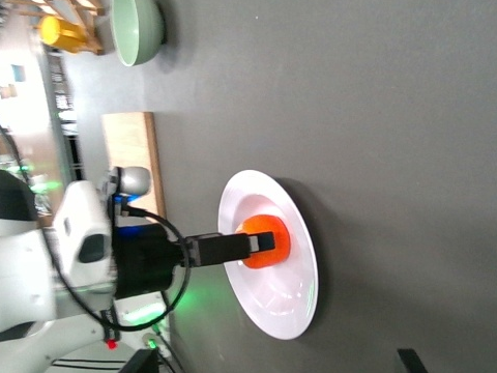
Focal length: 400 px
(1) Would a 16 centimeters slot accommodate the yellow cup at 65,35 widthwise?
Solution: yes
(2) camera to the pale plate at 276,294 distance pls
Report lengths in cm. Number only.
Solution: 52.5
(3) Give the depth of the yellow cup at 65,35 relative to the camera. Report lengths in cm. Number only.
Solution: 95.2
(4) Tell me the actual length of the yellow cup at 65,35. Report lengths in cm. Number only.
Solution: 11.7
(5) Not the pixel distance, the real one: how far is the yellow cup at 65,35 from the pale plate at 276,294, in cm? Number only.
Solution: 86.7
